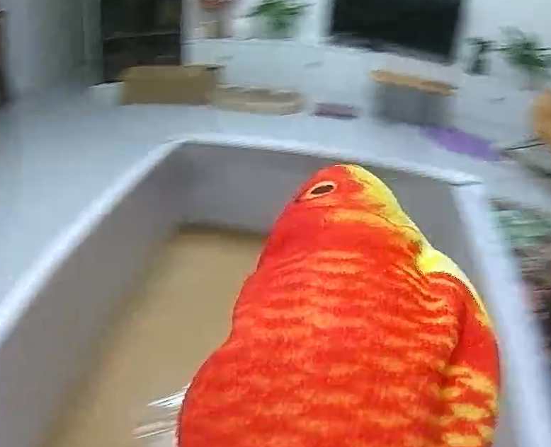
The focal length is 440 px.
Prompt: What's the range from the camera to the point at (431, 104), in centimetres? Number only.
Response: 264

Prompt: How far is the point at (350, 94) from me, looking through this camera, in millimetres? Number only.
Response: 2814

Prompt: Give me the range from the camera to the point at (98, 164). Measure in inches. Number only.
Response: 83

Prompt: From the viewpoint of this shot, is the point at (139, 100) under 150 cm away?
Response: no

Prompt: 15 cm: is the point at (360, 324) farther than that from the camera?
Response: no

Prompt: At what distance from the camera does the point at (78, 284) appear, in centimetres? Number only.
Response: 28

